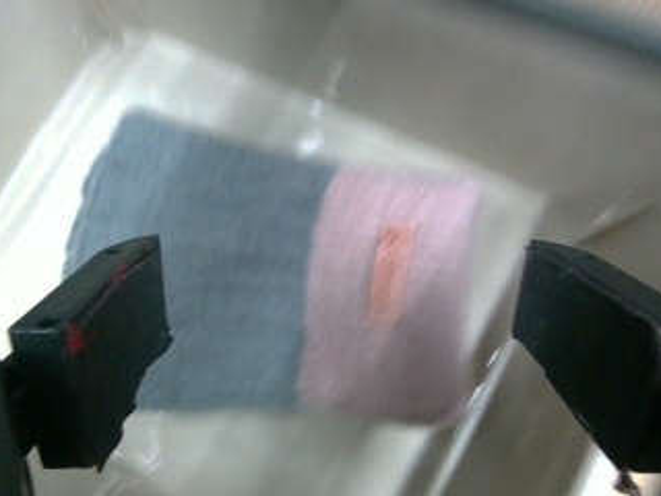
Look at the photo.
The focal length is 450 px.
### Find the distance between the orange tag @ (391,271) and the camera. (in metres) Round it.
About 0.18 m.

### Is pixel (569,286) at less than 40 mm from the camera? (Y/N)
N.

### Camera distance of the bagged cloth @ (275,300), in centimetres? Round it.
Roughly 18 cm.

